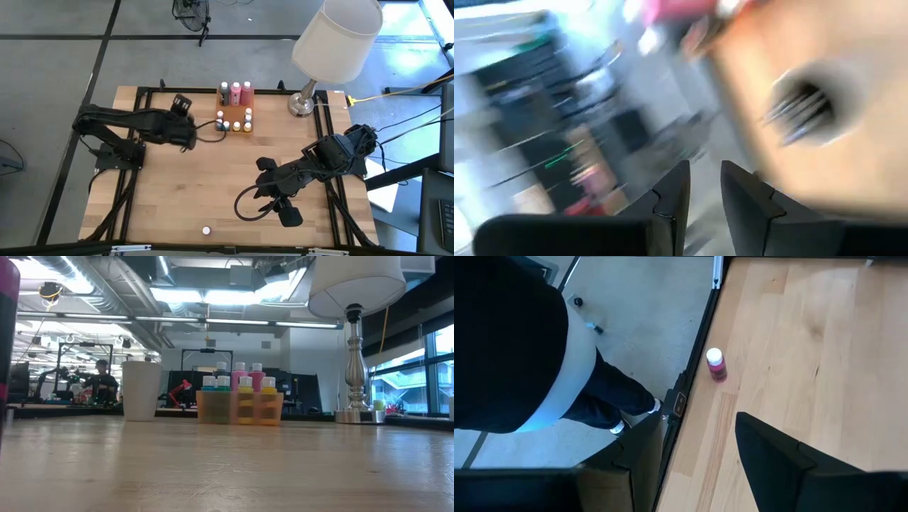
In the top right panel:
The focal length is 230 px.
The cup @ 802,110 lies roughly 21.1 centimeters from the fingertips.
